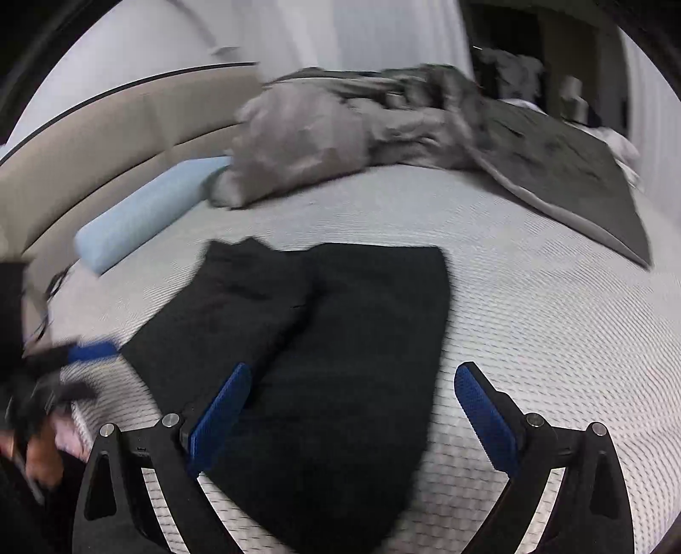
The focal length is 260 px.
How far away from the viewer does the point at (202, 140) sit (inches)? ~40.6 in
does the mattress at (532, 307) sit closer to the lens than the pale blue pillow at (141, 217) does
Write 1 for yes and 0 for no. 1
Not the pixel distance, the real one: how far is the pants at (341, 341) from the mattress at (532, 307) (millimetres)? ~213 mm
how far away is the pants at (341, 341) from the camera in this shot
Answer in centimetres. ~21.7 cm
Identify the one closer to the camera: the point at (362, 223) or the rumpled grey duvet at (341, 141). the point at (362, 223)
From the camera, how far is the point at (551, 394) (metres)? ~0.163 m
